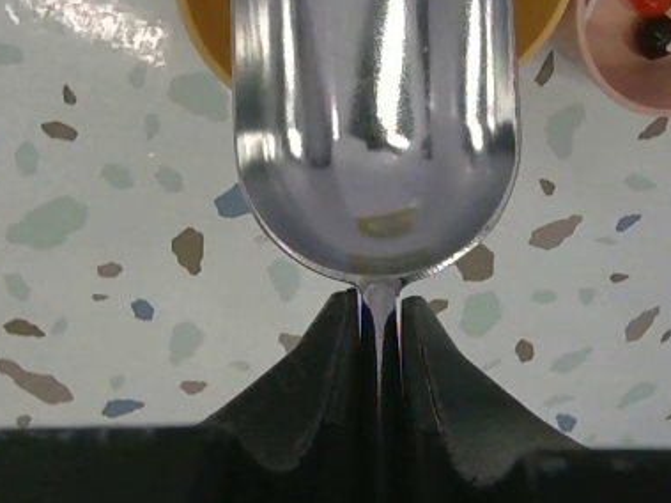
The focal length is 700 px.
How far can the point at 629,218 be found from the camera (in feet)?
0.905

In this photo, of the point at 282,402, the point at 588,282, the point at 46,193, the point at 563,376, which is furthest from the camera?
the point at 563,376

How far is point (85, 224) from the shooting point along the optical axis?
24.1 centimetres

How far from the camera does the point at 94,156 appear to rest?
229 mm

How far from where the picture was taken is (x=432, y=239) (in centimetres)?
13.4

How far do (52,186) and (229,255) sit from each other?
0.063 meters

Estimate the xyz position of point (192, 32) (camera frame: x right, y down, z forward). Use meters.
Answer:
(-0.034, -0.052, 0.168)

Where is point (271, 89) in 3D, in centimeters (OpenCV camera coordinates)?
(-1.2, -3.0, 12.8)

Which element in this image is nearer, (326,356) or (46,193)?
(326,356)

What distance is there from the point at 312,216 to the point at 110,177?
0.408 feet

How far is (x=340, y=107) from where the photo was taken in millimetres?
126

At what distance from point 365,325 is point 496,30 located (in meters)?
0.064

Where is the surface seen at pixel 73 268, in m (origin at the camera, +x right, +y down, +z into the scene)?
(-0.091, 0.006, 0.250)

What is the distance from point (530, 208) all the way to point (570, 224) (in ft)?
0.068

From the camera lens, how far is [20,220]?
0.237m

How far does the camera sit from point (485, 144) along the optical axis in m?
0.132

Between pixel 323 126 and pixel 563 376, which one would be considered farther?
pixel 563 376

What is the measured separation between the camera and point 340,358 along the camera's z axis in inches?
4.05

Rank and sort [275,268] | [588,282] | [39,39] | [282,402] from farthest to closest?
[588,282] > [275,268] > [39,39] > [282,402]

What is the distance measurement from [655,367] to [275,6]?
279 millimetres

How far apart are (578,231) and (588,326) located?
0.176 feet

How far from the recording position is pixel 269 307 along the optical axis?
10.73 inches

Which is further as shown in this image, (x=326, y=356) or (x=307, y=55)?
(x=307, y=55)
